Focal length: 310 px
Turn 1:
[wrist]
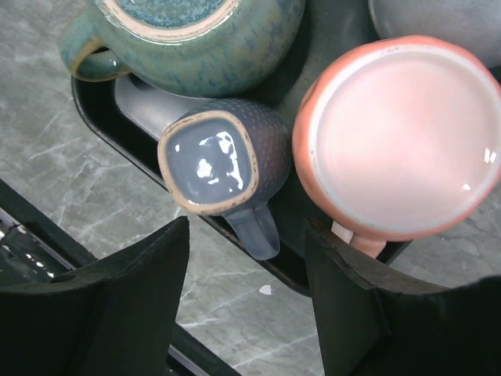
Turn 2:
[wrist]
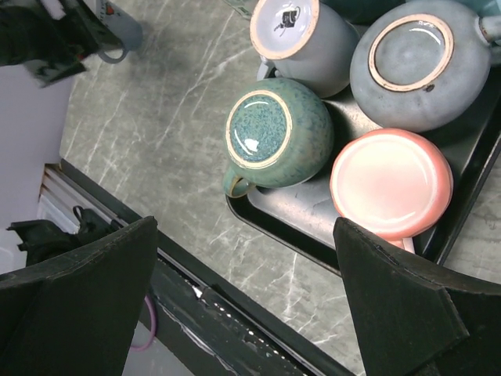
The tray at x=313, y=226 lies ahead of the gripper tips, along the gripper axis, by 4.1 in.
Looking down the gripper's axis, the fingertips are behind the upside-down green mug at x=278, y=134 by 5.1 in.
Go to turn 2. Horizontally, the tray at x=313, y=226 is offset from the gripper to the right.
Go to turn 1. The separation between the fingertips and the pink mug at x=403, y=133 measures 3.1 in.
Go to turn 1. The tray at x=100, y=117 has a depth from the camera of 8.3 in.
